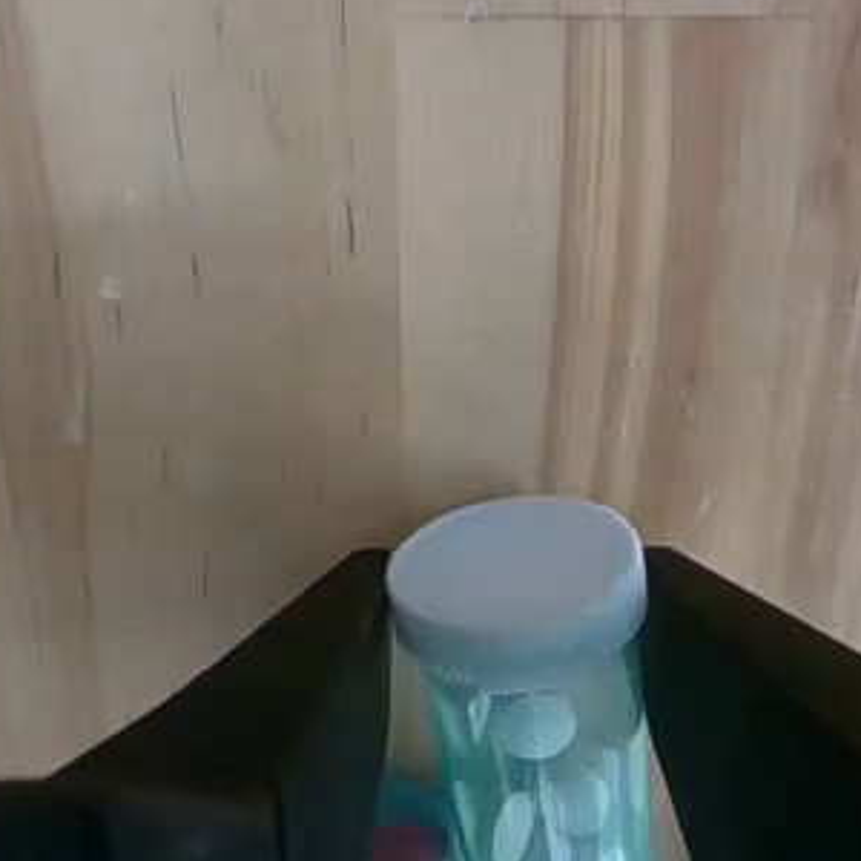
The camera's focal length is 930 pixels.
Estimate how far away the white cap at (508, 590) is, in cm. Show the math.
Actual size ~ 2.6 cm
Endpoints: (395, 611), (644, 566)
Size in pixels = sqrt((644 - 395)**2 + (611 - 566)**2) = 253 px
Depth = focal length * actual size / size in pixels = 930 * 2.6 / 253 = 9.6 cm
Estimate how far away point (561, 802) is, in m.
0.100
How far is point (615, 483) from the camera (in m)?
0.107
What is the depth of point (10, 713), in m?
0.107
